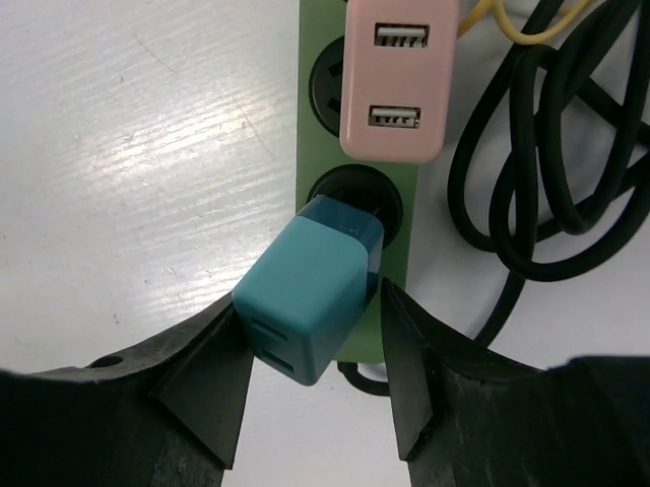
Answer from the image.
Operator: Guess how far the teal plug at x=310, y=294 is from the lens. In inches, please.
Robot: approximately 4 inches
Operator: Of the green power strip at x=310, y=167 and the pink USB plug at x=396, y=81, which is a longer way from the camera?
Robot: the green power strip
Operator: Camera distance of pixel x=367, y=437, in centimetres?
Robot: approximately 22 centimetres
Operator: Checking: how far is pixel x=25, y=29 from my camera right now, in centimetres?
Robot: approximately 17 centimetres
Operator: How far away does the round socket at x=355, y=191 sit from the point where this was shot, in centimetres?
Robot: approximately 14 centimetres
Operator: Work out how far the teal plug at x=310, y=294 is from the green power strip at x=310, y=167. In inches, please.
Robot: approximately 2 inches
